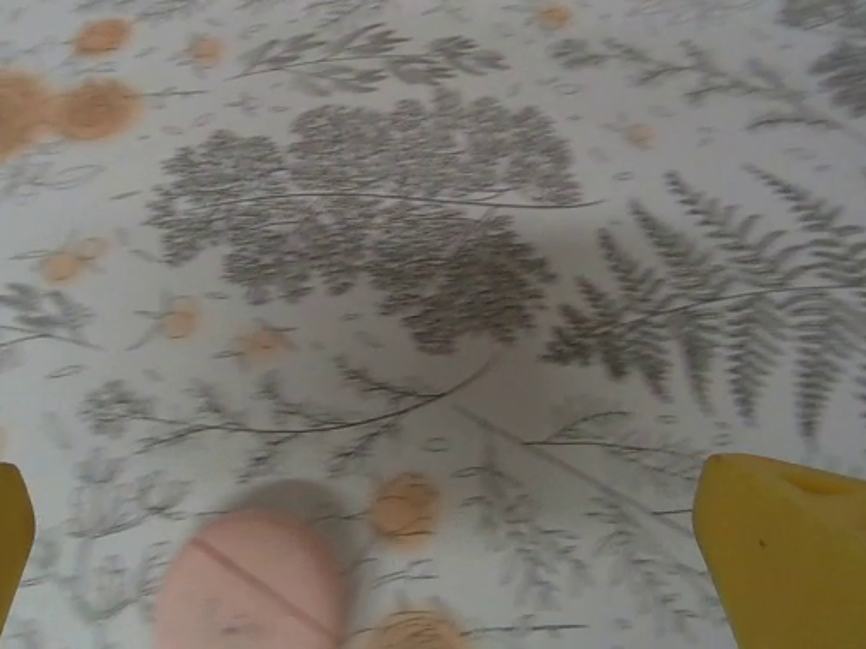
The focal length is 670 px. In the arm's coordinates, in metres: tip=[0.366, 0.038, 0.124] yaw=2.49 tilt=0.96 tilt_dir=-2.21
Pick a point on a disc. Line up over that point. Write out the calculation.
Disc: pixel (256, 581)
Going straight down, the gripper lands at: (368, 557)
Gap right in the picture ≈ -0.029 m
Gap up in the picture ≈ -0.007 m
Picture right, in the arm's axes = (cos(yaw), sin(yaw)) = (cos(2.49), sin(2.49)) = (-0.795, 0.606)
Picture up, in the arm's axes = (-sin(yaw), cos(yaw)) = (-0.606, -0.795)
Move = gap right · picture right + gap up · picture up = -0.029 · (-0.795, 0.606) + (-0.007) · (-0.606, -0.795) = (0.027, -0.012) m
Target = tip + move = (0.366, 0.038) + (0.027, -0.012) = (0.393, 0.026) m
Length of the move = √(0.027² + (-0.012)²) = 0.030 m
Lined up before the move (within 0.02 m)? 0.030 ≥ 0.02, so no
